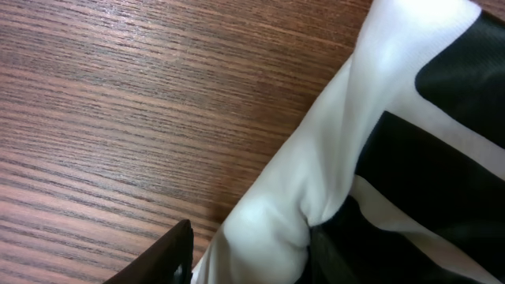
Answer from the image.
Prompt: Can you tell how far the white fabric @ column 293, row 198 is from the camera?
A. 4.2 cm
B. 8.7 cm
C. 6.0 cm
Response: B

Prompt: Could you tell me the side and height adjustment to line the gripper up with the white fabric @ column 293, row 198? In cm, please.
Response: right by 1.5 cm, up by 1.7 cm

